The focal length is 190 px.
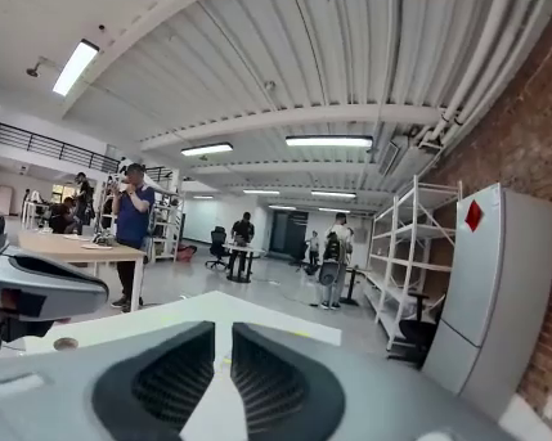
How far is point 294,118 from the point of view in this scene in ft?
8.597

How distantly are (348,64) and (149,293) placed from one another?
381.4 cm

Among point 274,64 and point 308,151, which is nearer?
point 274,64

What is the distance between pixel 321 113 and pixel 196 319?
2.777m

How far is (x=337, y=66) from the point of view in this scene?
1821mm

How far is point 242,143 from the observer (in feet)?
12.725

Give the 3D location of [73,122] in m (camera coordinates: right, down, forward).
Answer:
(-3.883, -2.100, 2.306)

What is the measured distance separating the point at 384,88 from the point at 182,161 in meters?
4.735

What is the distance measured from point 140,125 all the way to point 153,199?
2.450m

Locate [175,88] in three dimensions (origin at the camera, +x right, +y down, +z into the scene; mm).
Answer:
(-1284, -1885, 2147)

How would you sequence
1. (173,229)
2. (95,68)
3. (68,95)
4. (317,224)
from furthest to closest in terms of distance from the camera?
(317,224)
(173,229)
(68,95)
(95,68)

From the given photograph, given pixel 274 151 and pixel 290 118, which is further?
pixel 274 151

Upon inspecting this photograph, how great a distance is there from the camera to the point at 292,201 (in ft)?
19.008

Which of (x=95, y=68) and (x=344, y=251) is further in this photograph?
(x=344, y=251)

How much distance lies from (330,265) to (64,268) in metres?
3.584

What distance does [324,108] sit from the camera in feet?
8.177

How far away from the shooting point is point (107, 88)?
1.827 metres

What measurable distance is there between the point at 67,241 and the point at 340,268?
3872 mm

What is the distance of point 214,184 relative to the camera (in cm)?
527.4

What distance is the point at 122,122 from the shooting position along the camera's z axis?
2808mm

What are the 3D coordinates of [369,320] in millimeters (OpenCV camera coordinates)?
(1604, 1597, 2963)

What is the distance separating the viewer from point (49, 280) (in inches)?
3.02

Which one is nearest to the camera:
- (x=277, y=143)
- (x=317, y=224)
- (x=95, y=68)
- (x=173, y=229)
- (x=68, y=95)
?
(x=95, y=68)
